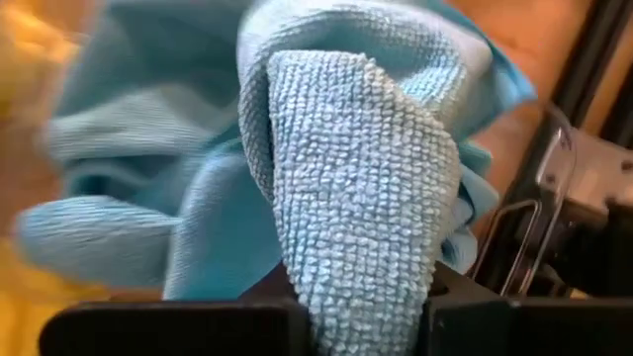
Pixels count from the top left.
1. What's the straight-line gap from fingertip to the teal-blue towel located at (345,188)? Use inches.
1.8 inches
